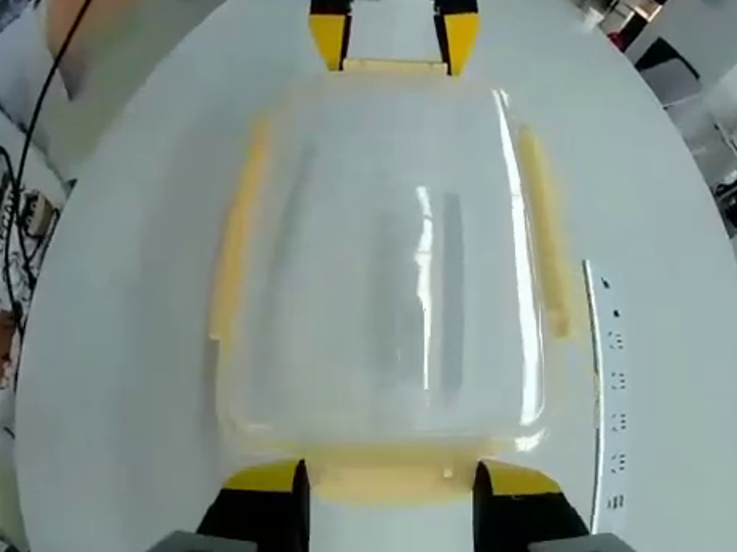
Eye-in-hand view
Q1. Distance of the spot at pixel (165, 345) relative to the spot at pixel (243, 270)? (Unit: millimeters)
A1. 84

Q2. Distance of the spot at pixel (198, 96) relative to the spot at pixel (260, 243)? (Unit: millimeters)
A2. 239

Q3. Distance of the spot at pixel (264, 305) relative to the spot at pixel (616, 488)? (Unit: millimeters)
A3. 367

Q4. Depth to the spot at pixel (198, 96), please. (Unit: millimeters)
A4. 326

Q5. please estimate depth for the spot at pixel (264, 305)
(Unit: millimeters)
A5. 235

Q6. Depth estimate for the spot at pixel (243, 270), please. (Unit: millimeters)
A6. 243

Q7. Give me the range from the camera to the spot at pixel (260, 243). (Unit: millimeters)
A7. 253

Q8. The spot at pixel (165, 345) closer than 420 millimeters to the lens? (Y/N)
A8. Y

